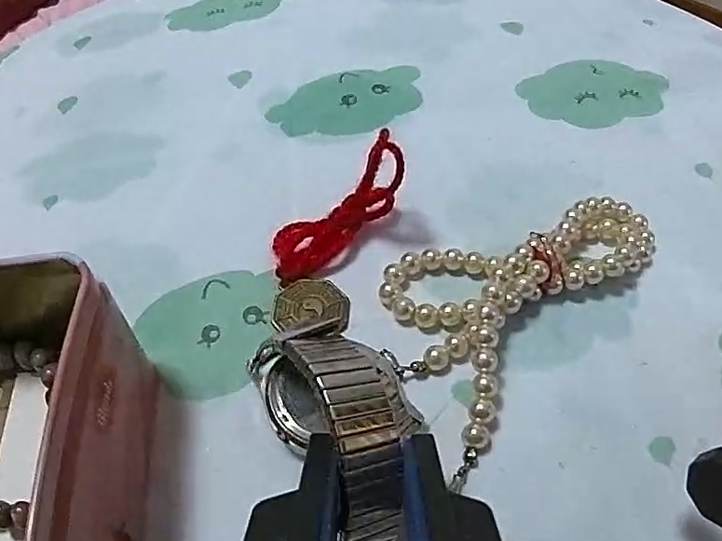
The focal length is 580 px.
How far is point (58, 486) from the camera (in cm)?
9.6
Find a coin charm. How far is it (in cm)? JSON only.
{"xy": [305, 303], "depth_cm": 17.1}
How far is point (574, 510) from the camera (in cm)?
12.9
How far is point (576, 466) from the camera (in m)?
0.136
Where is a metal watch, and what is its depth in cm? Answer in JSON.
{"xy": [315, 378], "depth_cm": 12.9}
